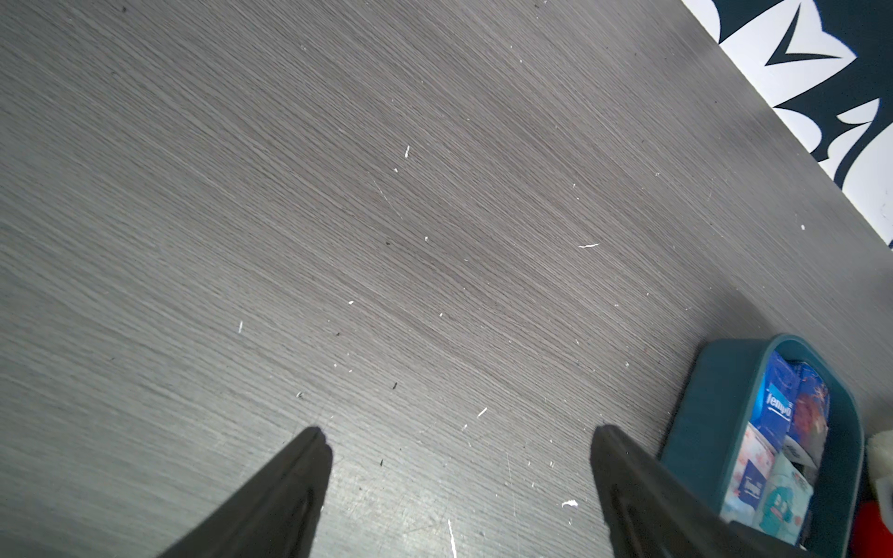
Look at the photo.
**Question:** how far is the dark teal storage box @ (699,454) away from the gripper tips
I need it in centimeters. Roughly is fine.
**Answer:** 28

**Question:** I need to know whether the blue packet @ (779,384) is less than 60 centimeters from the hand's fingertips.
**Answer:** yes

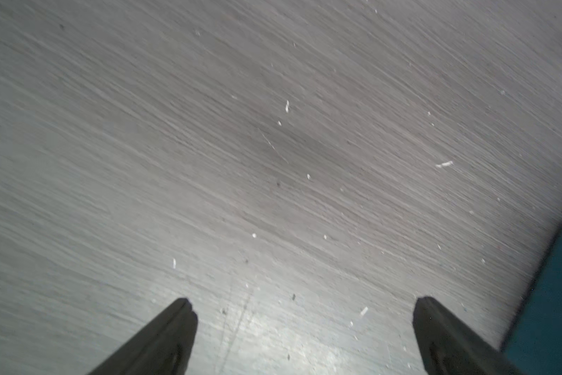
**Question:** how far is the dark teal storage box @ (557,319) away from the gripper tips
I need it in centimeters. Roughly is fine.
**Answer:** 31

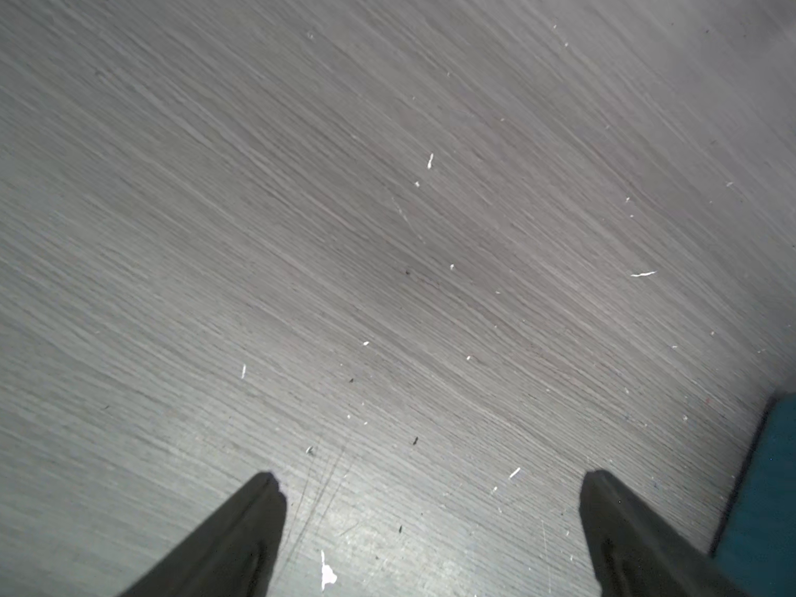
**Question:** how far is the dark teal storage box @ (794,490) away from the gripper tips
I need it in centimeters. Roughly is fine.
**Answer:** 32

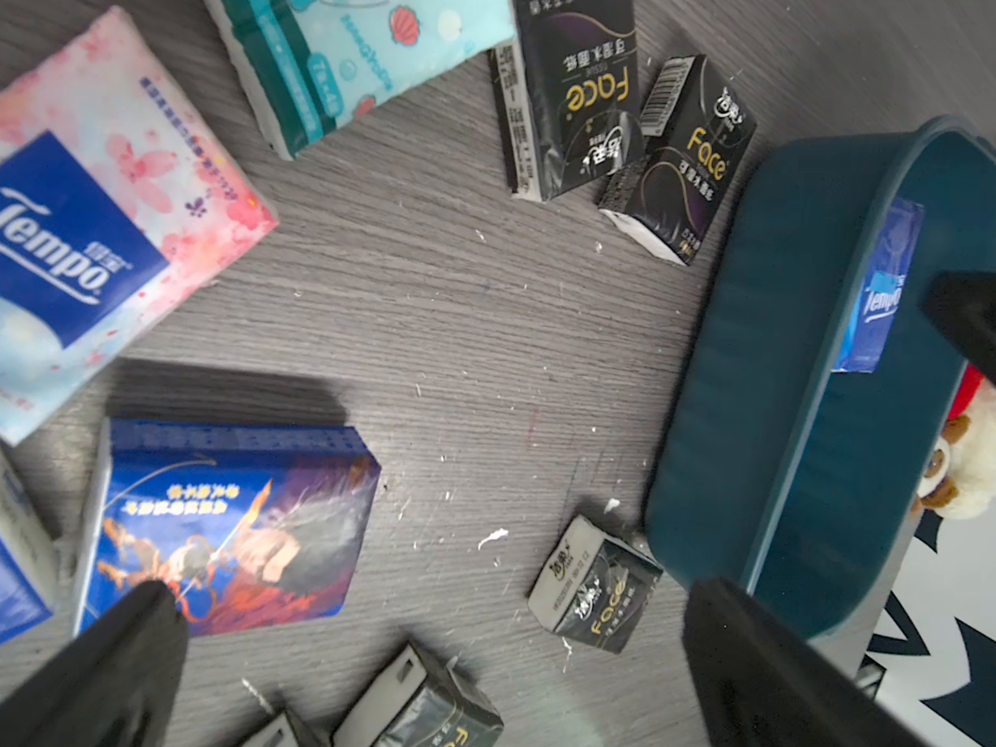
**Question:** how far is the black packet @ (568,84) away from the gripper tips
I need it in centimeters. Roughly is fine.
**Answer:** 14

